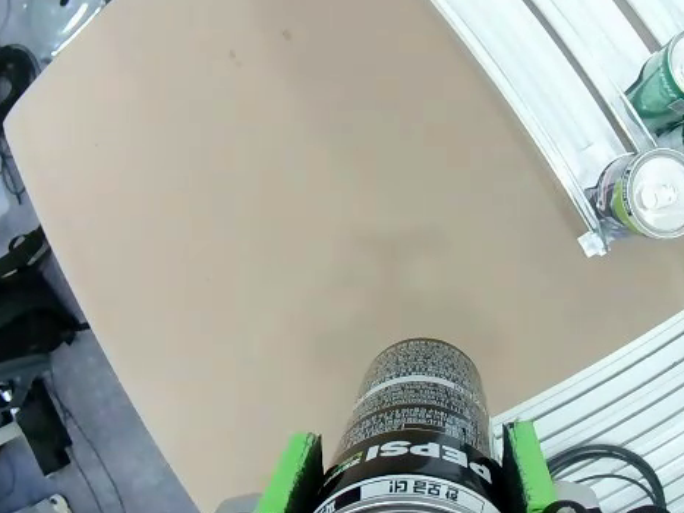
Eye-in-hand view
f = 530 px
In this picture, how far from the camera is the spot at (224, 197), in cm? Roughly 50.6 cm.
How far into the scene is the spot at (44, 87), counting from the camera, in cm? 55.7 cm, roughly.
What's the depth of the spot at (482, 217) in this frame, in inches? That's 17.6 in.
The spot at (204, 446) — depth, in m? Approximately 0.541 m.
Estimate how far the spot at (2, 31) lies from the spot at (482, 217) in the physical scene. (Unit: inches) roughly 81.5 in
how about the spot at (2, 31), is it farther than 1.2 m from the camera Yes.
